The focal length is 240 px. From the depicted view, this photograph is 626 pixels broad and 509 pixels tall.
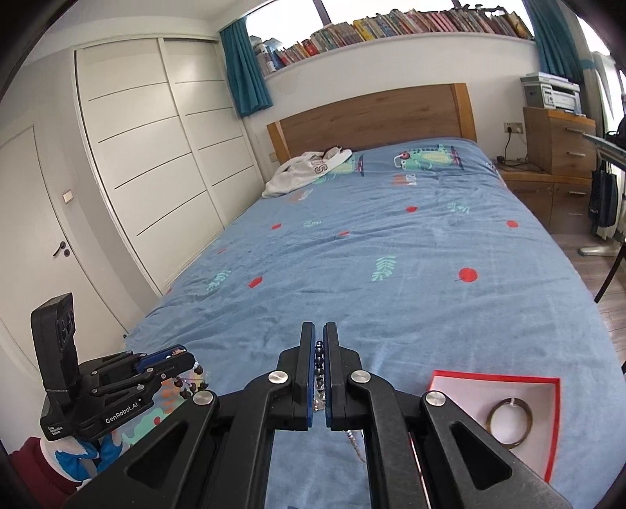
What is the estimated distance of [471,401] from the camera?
0.246 meters

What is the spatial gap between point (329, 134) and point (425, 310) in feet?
5.273

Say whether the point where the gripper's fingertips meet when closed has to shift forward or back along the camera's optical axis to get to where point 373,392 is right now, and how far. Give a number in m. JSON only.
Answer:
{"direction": "back", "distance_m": 0.060}

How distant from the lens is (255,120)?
1767mm

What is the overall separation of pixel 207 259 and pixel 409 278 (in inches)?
32.35

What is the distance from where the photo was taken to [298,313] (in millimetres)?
508

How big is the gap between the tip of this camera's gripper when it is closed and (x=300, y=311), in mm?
389

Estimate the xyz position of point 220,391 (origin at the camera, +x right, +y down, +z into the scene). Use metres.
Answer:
(-0.189, 0.240, 0.393)

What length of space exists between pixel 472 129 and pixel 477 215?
3.601 feet

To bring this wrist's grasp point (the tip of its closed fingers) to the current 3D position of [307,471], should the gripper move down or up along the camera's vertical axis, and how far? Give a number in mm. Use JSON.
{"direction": "down", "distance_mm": 242}

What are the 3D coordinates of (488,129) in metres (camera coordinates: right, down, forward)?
(1.200, -0.972, 1.171)

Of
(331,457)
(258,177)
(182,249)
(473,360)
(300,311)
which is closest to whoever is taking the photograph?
(331,457)

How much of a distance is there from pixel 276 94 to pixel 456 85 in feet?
4.495

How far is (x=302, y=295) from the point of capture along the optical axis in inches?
21.85

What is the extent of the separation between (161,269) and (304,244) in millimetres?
944

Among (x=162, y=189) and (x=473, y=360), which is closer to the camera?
(x=473, y=360)

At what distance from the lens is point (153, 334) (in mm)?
628

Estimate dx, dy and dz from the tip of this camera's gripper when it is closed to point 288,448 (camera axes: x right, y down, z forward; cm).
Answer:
(-4.5, 22.8, 14.8)

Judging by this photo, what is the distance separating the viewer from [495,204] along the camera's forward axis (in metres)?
0.658

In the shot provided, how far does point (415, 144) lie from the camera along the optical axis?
122.9 centimetres

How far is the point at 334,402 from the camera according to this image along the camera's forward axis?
0.070 m

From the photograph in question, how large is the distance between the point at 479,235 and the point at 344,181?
0.854 metres

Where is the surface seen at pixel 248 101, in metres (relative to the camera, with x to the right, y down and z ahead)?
(-0.578, -1.354, 1.574)

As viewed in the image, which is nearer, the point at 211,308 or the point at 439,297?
the point at 439,297

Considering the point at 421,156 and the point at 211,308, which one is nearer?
the point at 211,308

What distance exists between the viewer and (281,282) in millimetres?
626

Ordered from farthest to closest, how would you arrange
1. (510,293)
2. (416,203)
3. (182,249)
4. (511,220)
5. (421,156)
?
(182,249), (421,156), (416,203), (511,220), (510,293)
